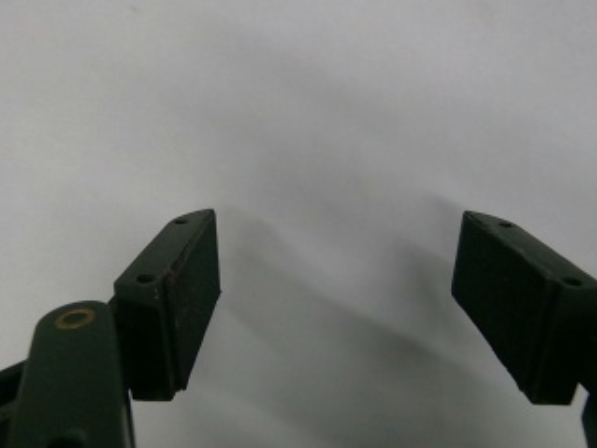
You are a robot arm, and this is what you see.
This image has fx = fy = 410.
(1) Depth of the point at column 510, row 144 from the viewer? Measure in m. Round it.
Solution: Close to 0.12 m.
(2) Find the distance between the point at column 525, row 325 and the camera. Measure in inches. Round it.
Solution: I'd say 3 in.
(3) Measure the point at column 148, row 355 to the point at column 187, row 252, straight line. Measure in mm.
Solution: Close to 19 mm.
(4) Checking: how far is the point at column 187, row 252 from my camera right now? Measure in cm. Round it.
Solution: Somewhere near 8 cm.
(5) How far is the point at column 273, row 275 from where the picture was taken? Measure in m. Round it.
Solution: Depth: 0.10 m.
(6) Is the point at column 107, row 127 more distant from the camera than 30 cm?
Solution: No
